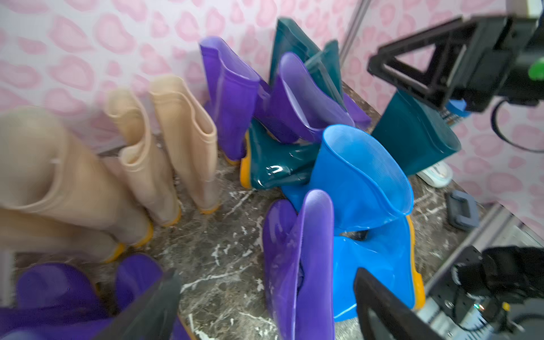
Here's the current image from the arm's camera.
- When the beige rain boot at (x=53, y=236) and the tall beige rubber boot at (x=169, y=85) are slid together sideways, which edge of the beige rain boot at (x=53, y=236) makes contact, right or left?
= right
- Reading the camera's view from left to right, is the gripper reached after the purple rain boot at (x=233, y=79)?
= yes
- Going sideways from the right border of the picture to the purple rain boot at (x=233, y=79), would the path cross the beige rain boot at (x=53, y=236)'s horizontal position?
= no
- Would the beige rain boot at (x=53, y=236) have a smaller row number than the purple rain boot at (x=233, y=79) in an image array where row 0 is the top?
= no
- Scanning the photo from top to bottom, which of the tall beige rubber boot at (x=169, y=85) or the beige rain boot at (x=53, y=236) would you reach last?
= the beige rain boot
